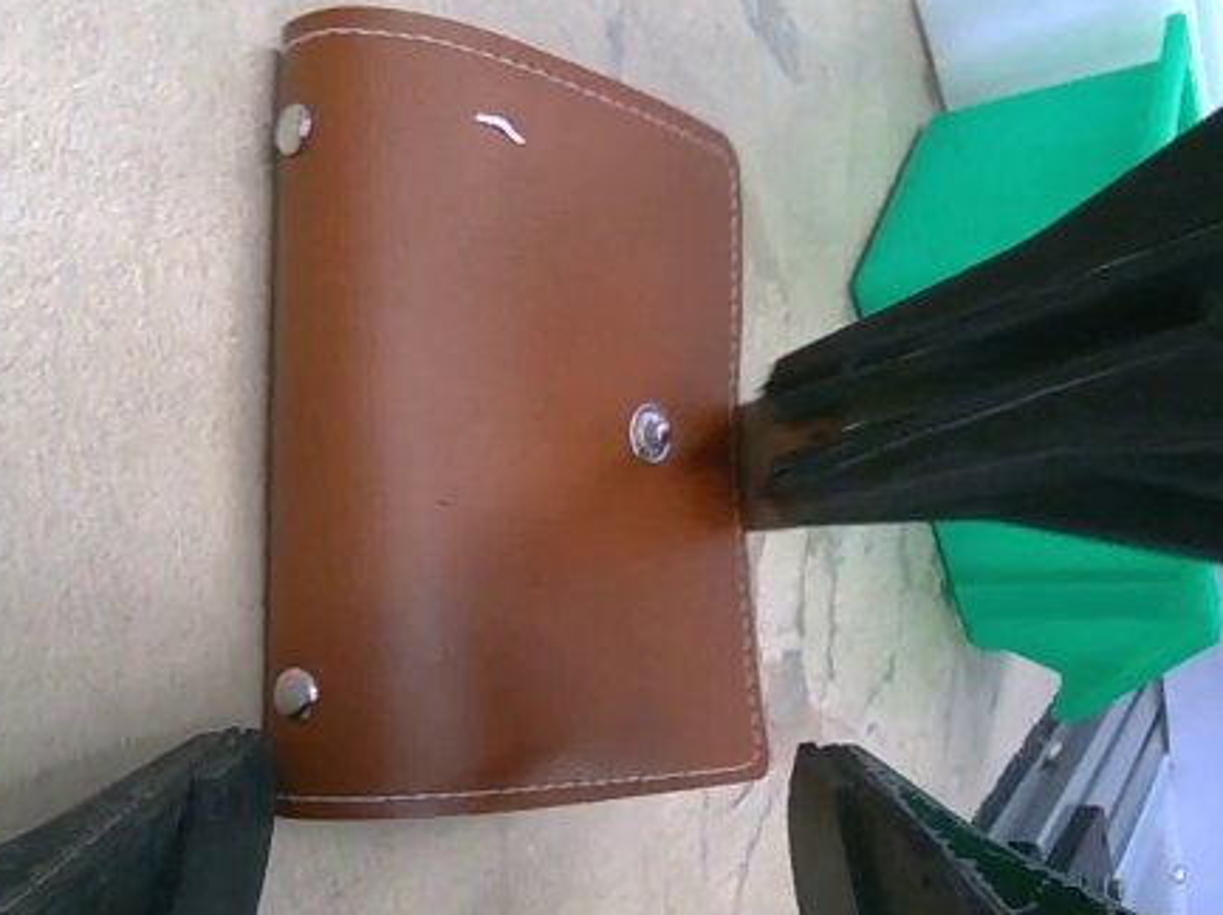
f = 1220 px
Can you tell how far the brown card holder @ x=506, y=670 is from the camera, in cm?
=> 16.0 centimetres.
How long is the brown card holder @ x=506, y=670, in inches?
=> 4.1 inches.
